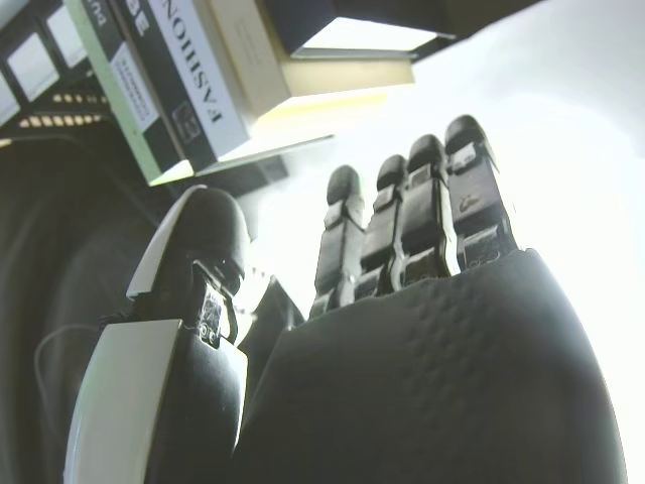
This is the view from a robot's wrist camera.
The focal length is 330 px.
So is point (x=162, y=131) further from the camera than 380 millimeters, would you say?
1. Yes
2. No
2
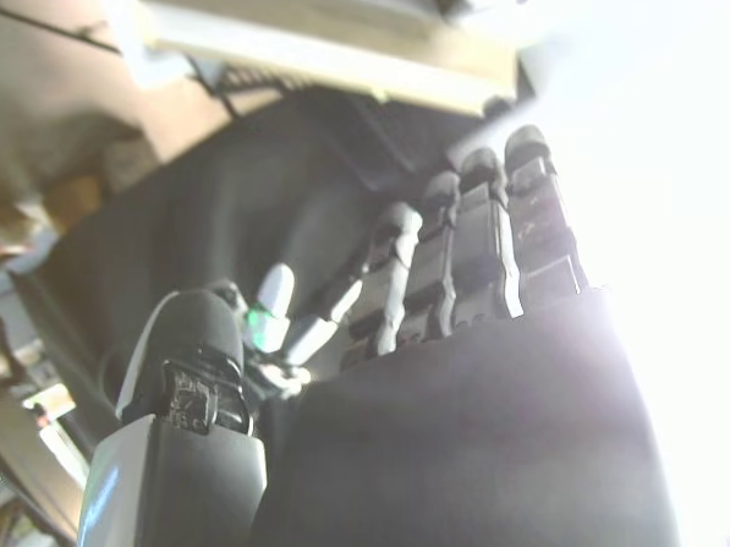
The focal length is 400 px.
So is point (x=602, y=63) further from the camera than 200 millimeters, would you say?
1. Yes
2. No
1
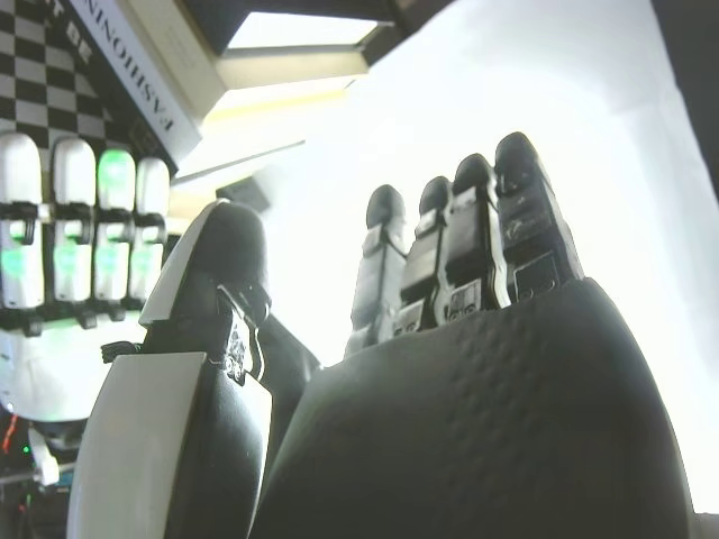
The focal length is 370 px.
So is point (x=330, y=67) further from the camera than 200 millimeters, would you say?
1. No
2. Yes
2
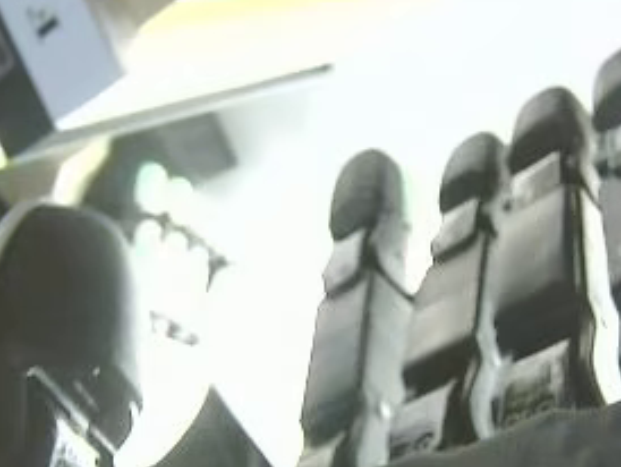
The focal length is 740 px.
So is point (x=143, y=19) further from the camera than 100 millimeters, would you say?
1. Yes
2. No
1
